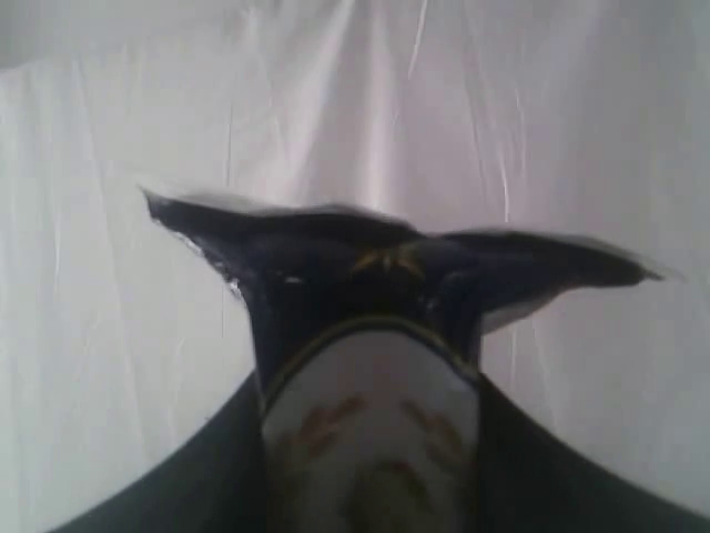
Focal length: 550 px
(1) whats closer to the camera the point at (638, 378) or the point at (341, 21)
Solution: point at (638, 378)
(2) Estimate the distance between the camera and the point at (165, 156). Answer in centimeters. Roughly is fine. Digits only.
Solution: 70
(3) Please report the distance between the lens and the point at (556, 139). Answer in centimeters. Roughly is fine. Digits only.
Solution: 61
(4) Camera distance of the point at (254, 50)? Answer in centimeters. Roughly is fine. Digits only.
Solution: 69
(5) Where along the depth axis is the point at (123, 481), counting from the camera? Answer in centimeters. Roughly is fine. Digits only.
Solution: 69
